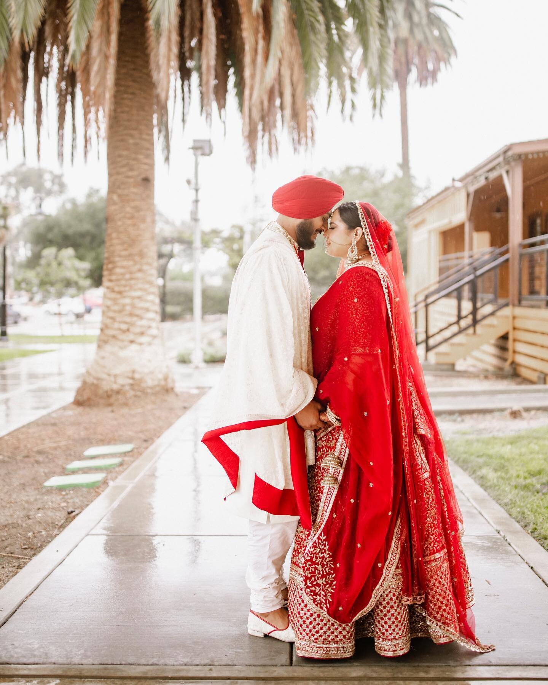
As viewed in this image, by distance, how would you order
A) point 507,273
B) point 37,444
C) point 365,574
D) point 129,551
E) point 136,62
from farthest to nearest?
point 507,273 → point 136,62 → point 37,444 → point 129,551 → point 365,574

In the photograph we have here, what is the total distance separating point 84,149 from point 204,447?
20.0 ft

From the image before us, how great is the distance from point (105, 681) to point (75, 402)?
6.73 metres

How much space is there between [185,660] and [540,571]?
1.99m

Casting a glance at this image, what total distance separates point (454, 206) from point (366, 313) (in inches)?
614

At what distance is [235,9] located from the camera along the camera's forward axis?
867 cm

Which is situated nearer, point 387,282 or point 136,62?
point 387,282

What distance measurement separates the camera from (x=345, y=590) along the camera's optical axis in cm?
263

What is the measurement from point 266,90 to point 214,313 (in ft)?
90.2

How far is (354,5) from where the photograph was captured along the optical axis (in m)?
8.13

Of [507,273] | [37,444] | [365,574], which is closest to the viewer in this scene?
[365,574]

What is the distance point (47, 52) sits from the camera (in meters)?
9.15

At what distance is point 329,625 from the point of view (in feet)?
8.70

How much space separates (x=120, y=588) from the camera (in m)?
3.28

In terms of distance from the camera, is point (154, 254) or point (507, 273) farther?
point (507, 273)

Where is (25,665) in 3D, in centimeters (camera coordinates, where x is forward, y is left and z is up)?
(259, 103, -134)

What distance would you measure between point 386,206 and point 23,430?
2586 centimetres

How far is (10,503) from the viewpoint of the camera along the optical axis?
4840mm

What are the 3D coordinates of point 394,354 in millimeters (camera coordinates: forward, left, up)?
(2738, -530, -54)

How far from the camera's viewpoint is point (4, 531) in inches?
167

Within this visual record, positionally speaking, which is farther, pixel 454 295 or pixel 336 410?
pixel 454 295

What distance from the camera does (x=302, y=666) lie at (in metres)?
2.62

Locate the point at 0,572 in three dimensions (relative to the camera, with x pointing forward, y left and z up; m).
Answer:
(3.59, 1.58, -1.32)
